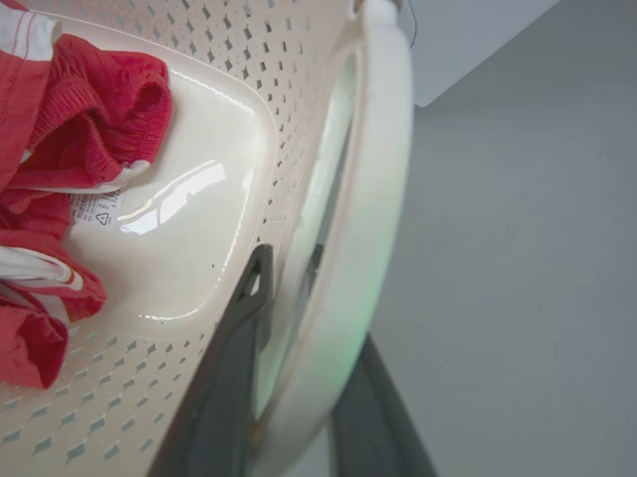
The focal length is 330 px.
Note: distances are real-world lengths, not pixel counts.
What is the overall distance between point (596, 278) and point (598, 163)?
14.4cm

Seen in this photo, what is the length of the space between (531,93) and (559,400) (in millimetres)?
365

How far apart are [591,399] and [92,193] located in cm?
55.5

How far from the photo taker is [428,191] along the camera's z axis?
0.386 metres

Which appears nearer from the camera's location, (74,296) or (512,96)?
(74,296)

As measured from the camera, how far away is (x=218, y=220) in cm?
26.0

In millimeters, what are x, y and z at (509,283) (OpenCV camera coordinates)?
(216, 52, 394)

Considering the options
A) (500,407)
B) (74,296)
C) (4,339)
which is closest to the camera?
(4,339)

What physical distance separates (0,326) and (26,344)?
0.018 metres

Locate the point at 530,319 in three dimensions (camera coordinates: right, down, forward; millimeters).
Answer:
(239, 92, 393)

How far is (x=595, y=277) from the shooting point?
41.7 cm

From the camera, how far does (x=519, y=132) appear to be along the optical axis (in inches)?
16.45

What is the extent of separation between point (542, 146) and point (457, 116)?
0.379 ft

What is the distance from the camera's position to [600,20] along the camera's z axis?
0.460 metres

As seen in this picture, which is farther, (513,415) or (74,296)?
(513,415)

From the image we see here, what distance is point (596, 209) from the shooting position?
42.8cm

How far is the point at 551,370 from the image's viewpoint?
389mm

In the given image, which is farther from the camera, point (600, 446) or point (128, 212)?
point (600, 446)

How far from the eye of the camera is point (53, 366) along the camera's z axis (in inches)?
6.89

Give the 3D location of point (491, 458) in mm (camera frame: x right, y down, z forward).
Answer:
(179, 230, 353)

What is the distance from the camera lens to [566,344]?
397 mm

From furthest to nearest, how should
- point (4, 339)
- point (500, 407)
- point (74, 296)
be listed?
point (500, 407), point (74, 296), point (4, 339)

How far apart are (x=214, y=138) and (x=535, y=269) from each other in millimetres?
382
